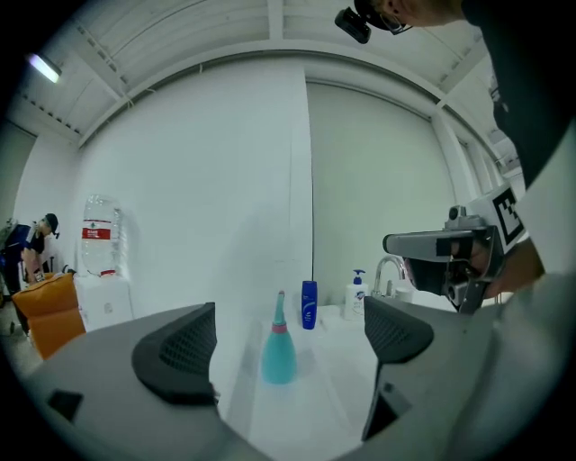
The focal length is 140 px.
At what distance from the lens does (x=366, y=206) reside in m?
0.71

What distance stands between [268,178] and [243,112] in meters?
0.49

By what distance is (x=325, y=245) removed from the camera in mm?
681

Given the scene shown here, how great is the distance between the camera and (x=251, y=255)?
52.7 cm

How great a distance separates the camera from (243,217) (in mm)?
541

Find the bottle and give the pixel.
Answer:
(279,354)

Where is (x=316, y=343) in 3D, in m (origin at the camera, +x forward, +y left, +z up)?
(0.346, -0.081, -0.345)

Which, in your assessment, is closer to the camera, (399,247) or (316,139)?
(399,247)

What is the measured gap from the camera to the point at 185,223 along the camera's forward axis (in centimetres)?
52.9

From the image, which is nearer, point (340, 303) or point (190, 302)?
point (190, 302)

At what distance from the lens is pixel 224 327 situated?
44.4 cm

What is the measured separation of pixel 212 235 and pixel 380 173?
101.0 centimetres

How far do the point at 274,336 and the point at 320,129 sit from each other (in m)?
1.06

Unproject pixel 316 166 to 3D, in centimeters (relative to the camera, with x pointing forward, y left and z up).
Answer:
(72.5, -15.0, 37.7)

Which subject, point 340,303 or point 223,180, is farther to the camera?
point 340,303

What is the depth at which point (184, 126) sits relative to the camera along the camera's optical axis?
0.59m

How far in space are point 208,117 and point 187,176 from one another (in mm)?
413

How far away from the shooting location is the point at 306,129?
0.60 m
